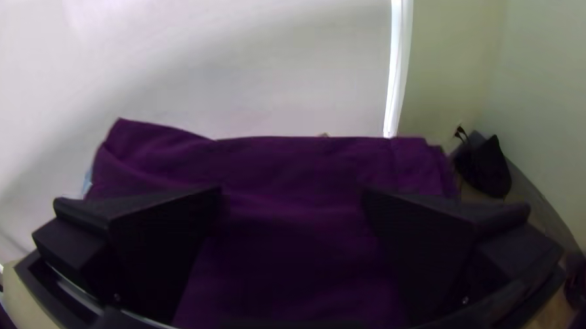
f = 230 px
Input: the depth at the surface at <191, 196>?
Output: 7.8 centimeters or so.
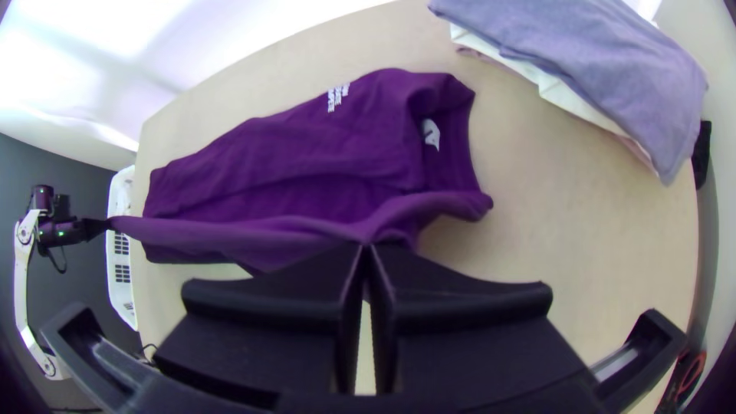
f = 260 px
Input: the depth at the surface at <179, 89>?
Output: 59.0 centimeters or so.
